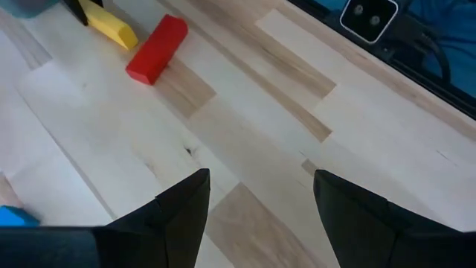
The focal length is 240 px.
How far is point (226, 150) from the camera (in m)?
0.204
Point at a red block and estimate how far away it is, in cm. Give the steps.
Location: (157, 48)
Edge pixels: (136, 80), (181, 18)
Size in the image = √((181 - 136)² + (80 - 18)²) = 77 px
True size ≈ 7.9 cm
Depth = focal length · true size / size in the image = 240 · 7.9 / 77 = 24.6 cm
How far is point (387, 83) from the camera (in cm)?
23.0
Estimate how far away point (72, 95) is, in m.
0.226
